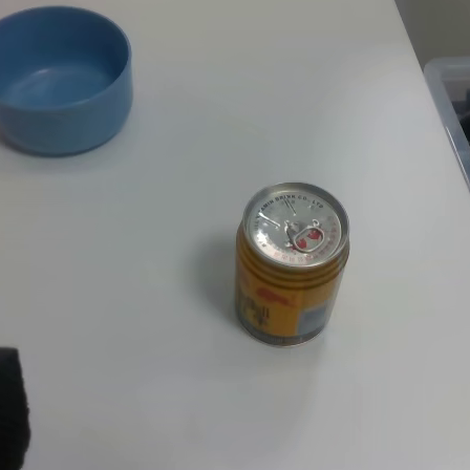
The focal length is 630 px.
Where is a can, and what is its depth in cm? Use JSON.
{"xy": [293, 228], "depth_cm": 34.8}
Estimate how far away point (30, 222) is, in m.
0.443
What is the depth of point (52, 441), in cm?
35.7
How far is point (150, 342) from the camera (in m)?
0.396
